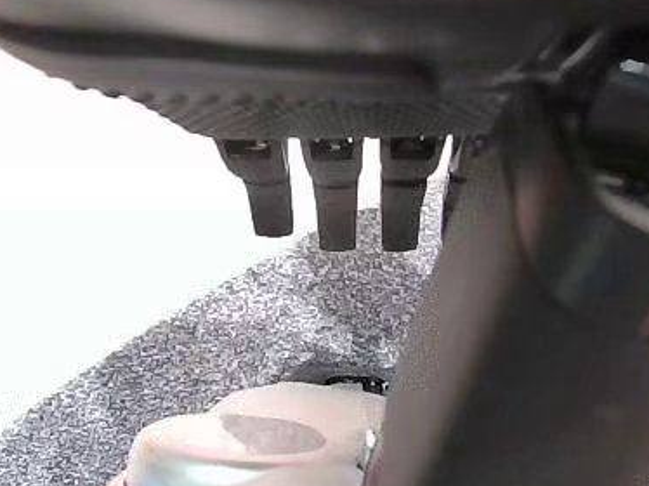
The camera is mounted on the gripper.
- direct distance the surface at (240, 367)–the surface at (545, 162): 47.3cm.
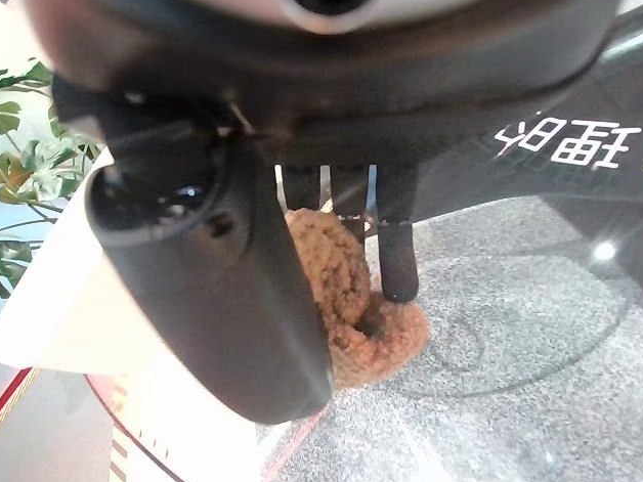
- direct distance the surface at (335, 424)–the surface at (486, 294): 31.8cm.
